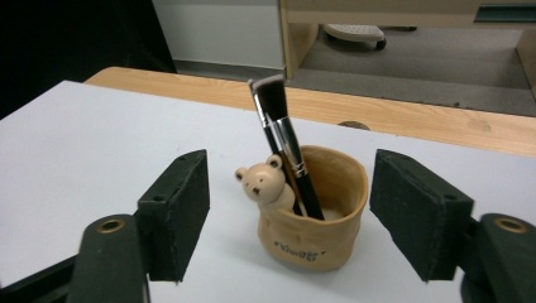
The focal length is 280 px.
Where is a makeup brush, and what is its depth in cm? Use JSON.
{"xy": [268, 87], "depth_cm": 19.6}
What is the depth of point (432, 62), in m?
1.542
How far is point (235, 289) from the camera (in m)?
0.220
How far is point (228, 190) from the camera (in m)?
0.293
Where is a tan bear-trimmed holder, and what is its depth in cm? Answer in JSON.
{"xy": [310, 243], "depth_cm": 18.5}
